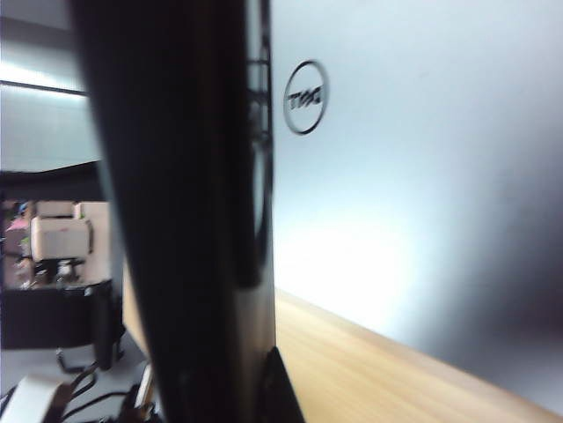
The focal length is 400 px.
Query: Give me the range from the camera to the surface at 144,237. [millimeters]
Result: 51 millimeters
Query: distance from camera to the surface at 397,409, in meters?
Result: 0.196 meters
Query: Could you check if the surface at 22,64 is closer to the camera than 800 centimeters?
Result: yes
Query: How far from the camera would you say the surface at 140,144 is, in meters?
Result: 0.047 meters
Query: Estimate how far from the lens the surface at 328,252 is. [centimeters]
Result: 20.9 centimeters
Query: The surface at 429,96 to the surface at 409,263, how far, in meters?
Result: 0.067 meters
